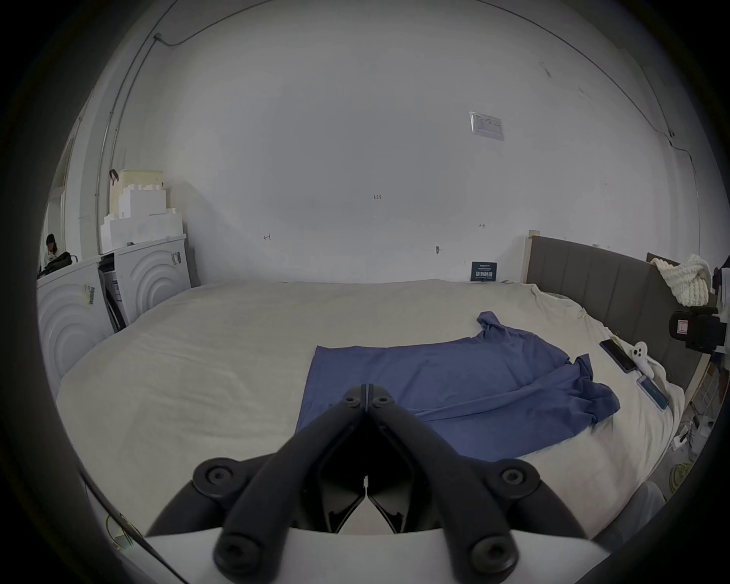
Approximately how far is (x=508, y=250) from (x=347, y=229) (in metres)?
0.980

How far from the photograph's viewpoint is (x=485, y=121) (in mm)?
875

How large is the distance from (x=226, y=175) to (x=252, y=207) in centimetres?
31.4

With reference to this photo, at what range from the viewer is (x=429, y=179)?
1.027 m

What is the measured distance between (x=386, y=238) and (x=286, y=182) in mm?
649

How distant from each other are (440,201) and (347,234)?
0.543 m

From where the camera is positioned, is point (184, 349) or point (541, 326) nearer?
point (184, 349)

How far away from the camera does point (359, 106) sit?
901 mm

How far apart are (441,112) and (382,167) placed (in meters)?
0.509

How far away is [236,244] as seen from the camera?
117.5 centimetres

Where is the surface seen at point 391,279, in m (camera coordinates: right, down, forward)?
(0.145, -0.076, 1.206)

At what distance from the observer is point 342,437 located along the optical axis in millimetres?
68

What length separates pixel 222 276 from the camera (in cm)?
124.4

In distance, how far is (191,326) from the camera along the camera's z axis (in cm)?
59.0

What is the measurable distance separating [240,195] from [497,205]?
1.530 m

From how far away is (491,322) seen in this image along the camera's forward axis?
58.6 centimetres

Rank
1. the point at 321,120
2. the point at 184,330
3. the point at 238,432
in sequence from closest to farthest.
the point at 238,432 → the point at 184,330 → the point at 321,120

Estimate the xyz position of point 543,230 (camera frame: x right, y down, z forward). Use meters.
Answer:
(1.159, -0.409, 1.053)

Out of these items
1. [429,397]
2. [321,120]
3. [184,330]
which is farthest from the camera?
[321,120]

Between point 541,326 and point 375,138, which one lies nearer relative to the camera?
point 541,326

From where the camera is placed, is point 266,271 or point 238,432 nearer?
point 238,432

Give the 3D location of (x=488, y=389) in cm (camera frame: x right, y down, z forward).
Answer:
(25.2, 19.9, 36.7)

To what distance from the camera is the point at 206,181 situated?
1.042 m
